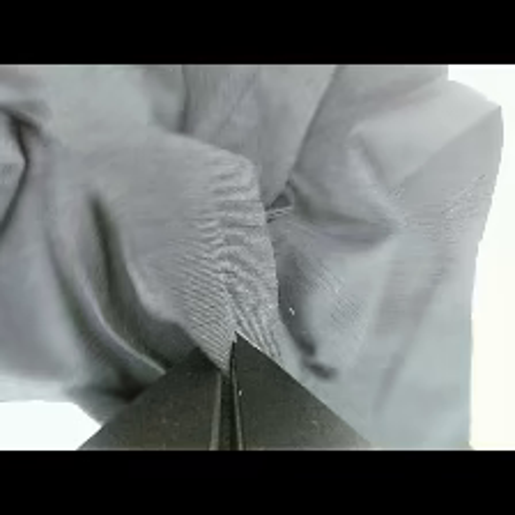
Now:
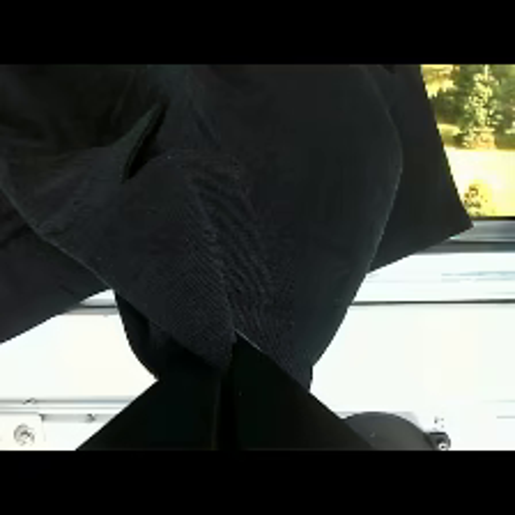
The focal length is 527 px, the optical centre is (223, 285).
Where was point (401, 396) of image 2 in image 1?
out of view
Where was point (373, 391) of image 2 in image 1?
out of view
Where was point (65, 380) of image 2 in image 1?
out of view
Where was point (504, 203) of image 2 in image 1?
out of view
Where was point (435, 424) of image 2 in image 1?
out of view
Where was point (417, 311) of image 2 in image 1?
out of view
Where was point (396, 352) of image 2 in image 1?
out of view
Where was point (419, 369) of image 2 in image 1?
out of view
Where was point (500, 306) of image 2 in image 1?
out of view
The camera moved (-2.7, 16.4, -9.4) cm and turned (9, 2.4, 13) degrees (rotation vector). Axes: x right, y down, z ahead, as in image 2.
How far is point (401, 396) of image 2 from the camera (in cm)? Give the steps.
Same point in image 1: out of view, so can't triangulate
Depth by eye ≈ 43.7 cm
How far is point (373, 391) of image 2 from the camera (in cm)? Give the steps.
Same point in image 1: out of view, so can't triangulate
Depth by eye ≈ 43.9 cm
